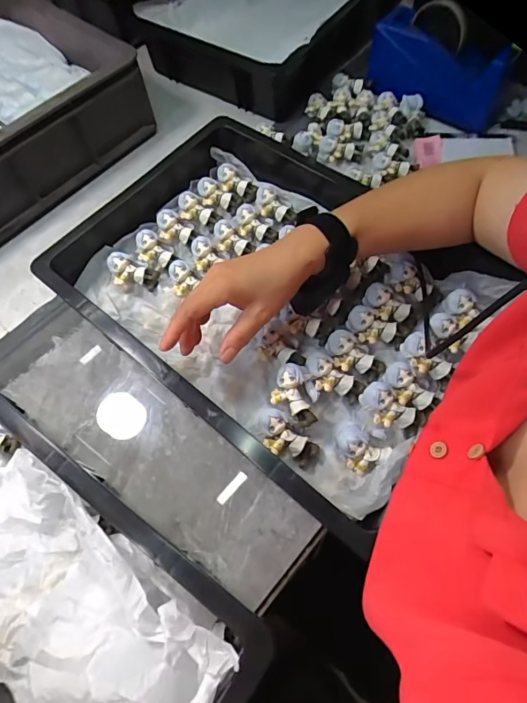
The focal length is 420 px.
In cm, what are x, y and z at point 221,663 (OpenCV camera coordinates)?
(-2.5, 18.6, 25.7)

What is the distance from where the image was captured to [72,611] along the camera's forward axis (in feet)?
1.130

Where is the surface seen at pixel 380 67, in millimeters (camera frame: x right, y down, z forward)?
(132, -320, 468)

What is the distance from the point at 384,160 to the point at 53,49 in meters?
0.467

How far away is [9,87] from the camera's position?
1.839 feet

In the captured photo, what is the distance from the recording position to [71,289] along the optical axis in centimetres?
42.3

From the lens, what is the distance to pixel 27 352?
0.493m

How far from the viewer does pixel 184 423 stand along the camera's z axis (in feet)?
1.460

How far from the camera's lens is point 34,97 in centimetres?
55.8

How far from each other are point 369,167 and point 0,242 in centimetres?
47.8

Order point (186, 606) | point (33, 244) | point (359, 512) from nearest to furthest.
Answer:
point (186, 606) → point (359, 512) → point (33, 244)

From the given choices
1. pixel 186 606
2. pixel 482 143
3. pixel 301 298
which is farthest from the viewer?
pixel 482 143

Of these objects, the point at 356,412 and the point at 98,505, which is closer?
the point at 98,505

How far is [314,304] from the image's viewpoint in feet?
1.355

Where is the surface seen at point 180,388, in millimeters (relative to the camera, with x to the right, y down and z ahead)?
(-73, 32, 370)

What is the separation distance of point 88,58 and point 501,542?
0.657 m

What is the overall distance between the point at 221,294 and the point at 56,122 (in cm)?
32.8

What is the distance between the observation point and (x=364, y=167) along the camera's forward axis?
20.32 inches

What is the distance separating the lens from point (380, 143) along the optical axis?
52.1cm

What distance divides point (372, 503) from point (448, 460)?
9.5 centimetres

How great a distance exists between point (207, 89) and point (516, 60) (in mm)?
387

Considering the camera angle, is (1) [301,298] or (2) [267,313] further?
(1) [301,298]

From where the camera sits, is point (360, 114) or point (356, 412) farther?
point (360, 114)
